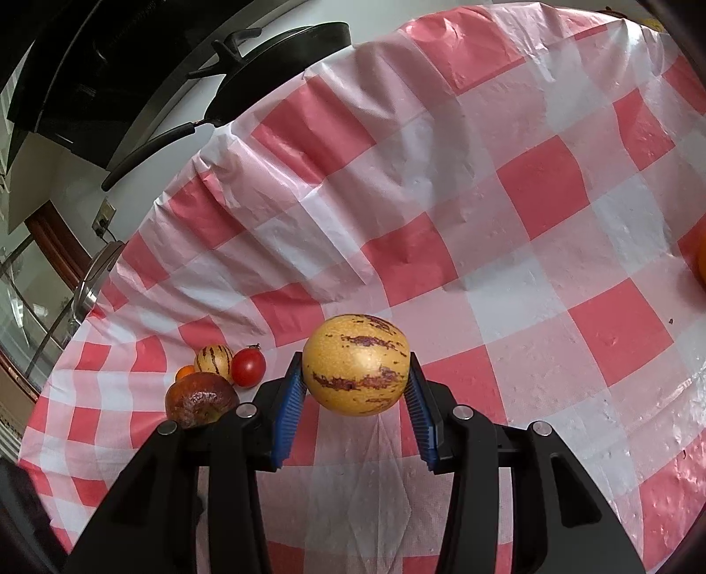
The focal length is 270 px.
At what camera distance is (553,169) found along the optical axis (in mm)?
126

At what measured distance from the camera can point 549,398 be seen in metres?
0.10

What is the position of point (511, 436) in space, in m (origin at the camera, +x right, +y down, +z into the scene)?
(0.049, 0.045, 0.066)

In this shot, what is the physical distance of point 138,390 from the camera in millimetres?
243

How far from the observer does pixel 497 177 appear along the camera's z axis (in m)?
0.14

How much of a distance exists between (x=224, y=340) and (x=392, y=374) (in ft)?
0.72

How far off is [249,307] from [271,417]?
0.18 metres

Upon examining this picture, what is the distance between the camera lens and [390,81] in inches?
4.49

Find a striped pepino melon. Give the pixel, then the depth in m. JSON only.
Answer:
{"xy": [356, 364], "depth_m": 0.092}

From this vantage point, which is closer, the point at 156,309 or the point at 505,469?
the point at 505,469

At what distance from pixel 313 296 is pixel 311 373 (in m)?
0.13

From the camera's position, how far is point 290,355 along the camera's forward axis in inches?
9.03

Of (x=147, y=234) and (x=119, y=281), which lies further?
(x=119, y=281)

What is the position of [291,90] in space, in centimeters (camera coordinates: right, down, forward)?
(-3.5, -11.5, 12.0)

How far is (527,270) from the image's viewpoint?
0.15 metres

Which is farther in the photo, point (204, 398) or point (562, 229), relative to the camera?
point (204, 398)

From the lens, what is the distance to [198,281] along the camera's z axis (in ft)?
0.70

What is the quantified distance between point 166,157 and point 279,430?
996 millimetres
